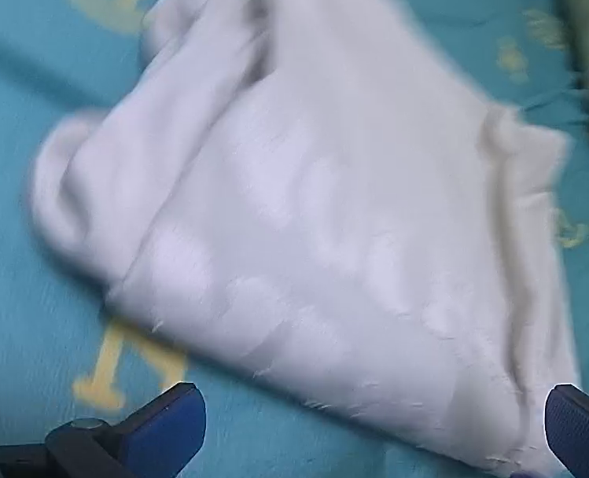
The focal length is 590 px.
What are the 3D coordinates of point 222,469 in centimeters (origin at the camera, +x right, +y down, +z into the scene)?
(-2.7, 8.0, 19.5)

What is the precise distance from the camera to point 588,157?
0.57m

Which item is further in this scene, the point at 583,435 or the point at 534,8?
the point at 534,8

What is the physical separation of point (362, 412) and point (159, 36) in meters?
0.18

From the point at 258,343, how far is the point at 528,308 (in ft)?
0.54

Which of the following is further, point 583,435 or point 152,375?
point 152,375

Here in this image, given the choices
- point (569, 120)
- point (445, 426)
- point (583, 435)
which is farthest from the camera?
point (569, 120)

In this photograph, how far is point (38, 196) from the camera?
182 mm

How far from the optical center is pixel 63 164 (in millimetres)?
190

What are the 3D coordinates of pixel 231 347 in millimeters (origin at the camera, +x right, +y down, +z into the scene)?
(-21, 35, 190)

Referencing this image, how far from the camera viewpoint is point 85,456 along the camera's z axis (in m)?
0.09

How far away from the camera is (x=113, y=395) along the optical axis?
0.597 ft

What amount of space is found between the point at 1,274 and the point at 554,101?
0.56 meters

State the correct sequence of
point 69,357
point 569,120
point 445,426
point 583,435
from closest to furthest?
point 583,435, point 69,357, point 445,426, point 569,120

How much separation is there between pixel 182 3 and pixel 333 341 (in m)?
0.17

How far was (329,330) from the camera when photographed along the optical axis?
0.649 ft

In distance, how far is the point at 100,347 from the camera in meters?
0.19

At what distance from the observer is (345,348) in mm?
200

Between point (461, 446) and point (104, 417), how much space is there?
150 mm

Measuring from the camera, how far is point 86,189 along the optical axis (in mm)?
181

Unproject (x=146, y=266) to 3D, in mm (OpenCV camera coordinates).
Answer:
(-45, 8, 173)

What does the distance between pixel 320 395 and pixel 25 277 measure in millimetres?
111

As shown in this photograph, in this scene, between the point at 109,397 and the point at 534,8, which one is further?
the point at 534,8
